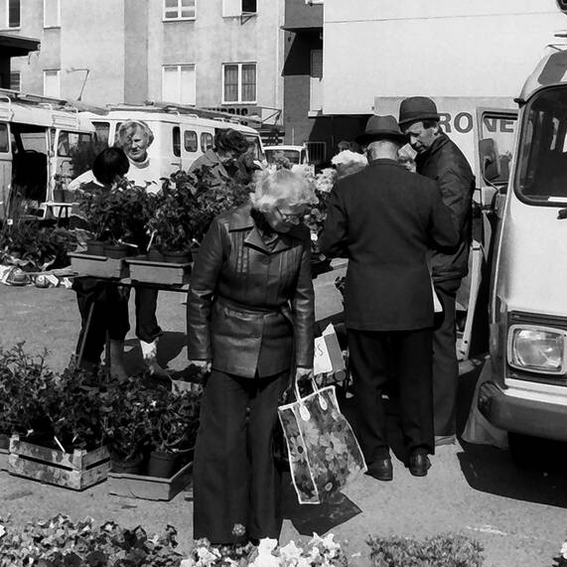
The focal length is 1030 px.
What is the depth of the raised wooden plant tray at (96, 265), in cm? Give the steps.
Opposite edges: (70, 264), (123, 269)
Real size ≈ 34.1 cm
Size in the image = sqrt((123 - 70)^2 + (269 - 264)^2) = 53 px
Distance from the camera = focal length * real size / size in the image = 1030 * 34.1 / 53 = 662.7 cm
